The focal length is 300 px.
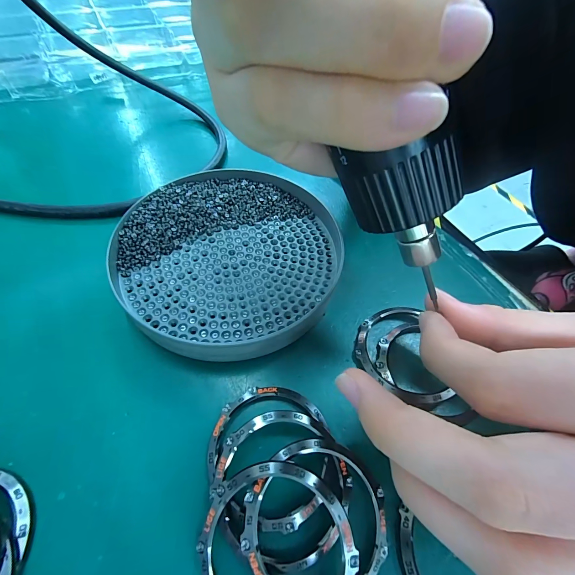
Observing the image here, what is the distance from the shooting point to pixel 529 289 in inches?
10.28

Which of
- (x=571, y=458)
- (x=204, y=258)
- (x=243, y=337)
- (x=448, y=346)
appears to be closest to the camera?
(x=571, y=458)

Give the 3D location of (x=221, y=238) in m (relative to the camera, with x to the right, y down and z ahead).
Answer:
(-0.037, -0.027, 0.165)

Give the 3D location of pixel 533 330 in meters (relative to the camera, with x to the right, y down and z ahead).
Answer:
(0.086, 0.015, 0.105)

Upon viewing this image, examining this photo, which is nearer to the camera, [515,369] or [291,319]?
[515,369]

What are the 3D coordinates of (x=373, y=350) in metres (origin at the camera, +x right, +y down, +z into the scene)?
(0.041, 0.030, 0.143)

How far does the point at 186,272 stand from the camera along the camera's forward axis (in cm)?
15.1

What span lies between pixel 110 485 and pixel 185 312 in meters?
0.070

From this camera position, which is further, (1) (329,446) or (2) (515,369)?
(1) (329,446)

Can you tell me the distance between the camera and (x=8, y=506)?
0.098m

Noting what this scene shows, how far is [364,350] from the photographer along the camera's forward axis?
13.7 cm

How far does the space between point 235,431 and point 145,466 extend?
40 mm

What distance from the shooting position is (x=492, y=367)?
3.21 inches

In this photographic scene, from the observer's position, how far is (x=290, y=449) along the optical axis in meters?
0.104

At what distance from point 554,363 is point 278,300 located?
0.101m

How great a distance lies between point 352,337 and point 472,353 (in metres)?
0.061

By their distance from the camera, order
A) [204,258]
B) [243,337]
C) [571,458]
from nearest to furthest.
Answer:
[571,458] → [243,337] → [204,258]

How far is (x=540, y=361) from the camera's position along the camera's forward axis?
7.7 centimetres

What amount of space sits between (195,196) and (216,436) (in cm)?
12.7

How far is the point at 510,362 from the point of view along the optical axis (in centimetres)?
8.1

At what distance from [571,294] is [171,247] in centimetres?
30.7

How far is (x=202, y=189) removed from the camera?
0.175 meters
